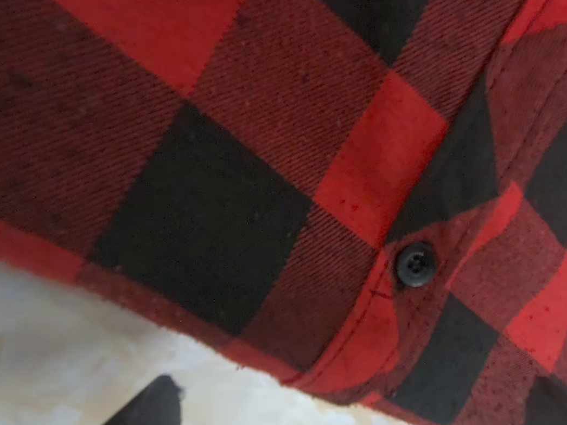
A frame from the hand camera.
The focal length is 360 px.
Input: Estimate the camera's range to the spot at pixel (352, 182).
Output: 10.5 cm
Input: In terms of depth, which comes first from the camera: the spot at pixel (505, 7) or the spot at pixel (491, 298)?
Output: The spot at pixel (505, 7)
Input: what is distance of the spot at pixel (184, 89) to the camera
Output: 9.4 cm
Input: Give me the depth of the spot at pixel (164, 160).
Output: 9.6 cm
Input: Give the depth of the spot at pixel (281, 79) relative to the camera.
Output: 9.7 cm
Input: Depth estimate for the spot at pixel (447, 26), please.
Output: 9.4 cm
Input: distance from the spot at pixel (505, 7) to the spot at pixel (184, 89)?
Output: 9.4 cm
